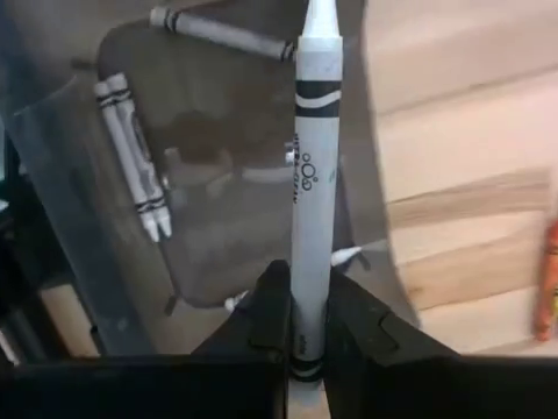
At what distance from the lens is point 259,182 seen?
220 mm

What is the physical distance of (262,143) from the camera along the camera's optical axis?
8.41 inches

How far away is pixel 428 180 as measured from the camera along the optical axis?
235 millimetres

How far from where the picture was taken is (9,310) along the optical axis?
0.154m

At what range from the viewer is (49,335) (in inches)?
9.11

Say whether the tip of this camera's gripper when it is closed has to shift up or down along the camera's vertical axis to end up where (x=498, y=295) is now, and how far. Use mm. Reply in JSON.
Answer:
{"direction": "down", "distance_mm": 40}

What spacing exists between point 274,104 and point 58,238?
13.3 centimetres

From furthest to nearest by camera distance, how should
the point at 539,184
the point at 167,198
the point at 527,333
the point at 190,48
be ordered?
the point at 527,333, the point at 539,184, the point at 167,198, the point at 190,48

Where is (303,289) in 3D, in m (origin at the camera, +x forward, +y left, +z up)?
(0.081, -0.005, -0.017)

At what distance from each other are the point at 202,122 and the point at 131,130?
0.125 ft

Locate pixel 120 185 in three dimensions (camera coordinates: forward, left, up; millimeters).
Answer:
(213, 91, 14)

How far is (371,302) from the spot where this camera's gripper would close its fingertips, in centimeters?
3.3

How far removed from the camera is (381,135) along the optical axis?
8.80 inches

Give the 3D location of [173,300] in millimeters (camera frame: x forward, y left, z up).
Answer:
(239, 68, -59)

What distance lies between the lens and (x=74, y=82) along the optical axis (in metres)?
0.195

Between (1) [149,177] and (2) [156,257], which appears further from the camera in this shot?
(2) [156,257]

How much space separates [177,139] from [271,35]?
75 mm

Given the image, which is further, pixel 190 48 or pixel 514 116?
pixel 514 116

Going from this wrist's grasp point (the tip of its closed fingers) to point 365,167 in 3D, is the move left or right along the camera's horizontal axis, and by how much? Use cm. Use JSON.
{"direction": "right", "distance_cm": 4.5}

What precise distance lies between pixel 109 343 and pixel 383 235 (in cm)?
19.2

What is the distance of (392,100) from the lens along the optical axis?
0.218 m

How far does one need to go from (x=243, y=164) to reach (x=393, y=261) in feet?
0.388

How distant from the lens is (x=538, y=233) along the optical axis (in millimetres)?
251

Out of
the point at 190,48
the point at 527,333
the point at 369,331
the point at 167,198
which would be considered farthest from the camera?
the point at 527,333

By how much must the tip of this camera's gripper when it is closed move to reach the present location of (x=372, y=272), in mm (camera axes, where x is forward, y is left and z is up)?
(143, -55, -22)
